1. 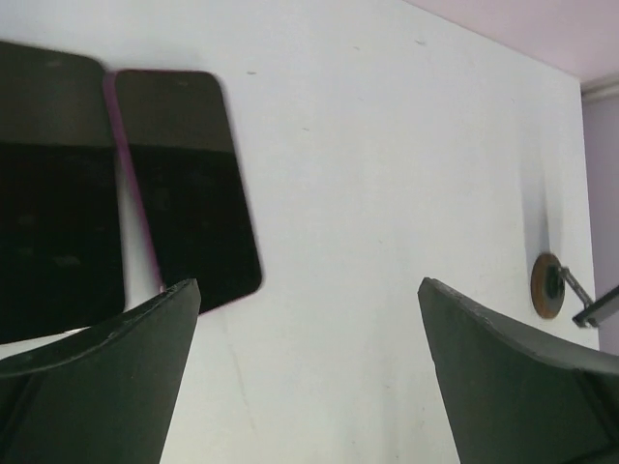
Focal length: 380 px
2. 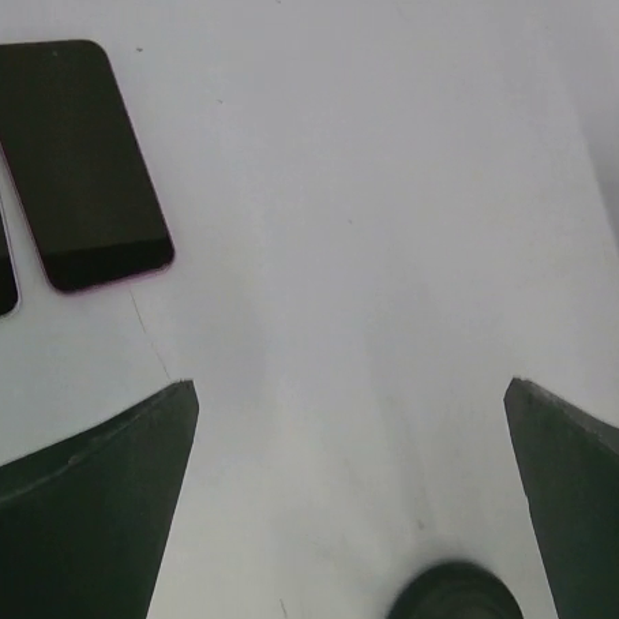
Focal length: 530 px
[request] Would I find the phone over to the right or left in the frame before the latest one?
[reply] left
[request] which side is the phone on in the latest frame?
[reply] left
